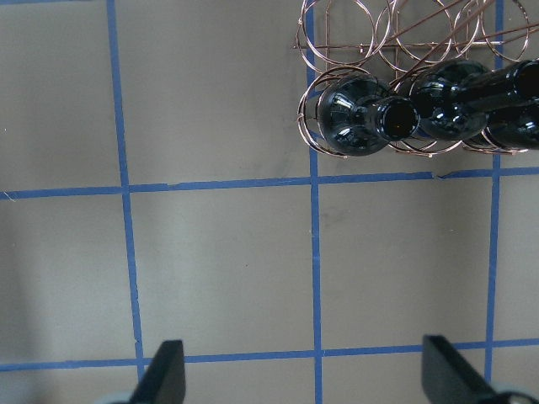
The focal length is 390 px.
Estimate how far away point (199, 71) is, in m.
0.488
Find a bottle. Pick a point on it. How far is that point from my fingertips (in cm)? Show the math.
Where the fingertips would meet: pixel (300, 343), depth ~ 16.0 cm
Bottle: pixel (453, 94), depth ~ 32.3 cm
Ahead = object depth - fingertip depth = 32.3 - 16.0 = 16.3 cm
Right of the fingertips ~ 13.9 cm
Down from the fingertips ~ -14.6 cm
Straight-line distance = sqrt(ahead**2 + right**2 + down**2) = sqrt(16.3**2 + 13.9**2 + (-14.6)**2) = 25.9 cm
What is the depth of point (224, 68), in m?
0.488
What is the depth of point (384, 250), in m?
0.522
